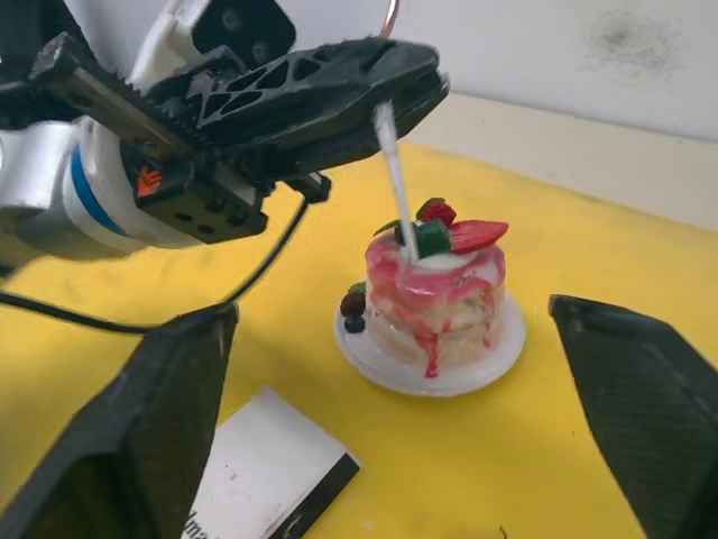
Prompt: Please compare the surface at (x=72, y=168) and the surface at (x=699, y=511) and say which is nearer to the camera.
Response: the surface at (x=699, y=511)

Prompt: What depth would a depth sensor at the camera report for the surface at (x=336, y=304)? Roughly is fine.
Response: about 32 centimeters

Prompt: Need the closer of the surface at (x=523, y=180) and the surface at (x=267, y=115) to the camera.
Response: the surface at (x=267, y=115)

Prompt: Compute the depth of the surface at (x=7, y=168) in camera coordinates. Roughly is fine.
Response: about 19 centimeters

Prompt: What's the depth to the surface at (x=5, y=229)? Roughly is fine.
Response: about 19 centimeters

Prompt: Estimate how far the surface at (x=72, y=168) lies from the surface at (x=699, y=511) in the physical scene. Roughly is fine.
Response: about 21 centimeters

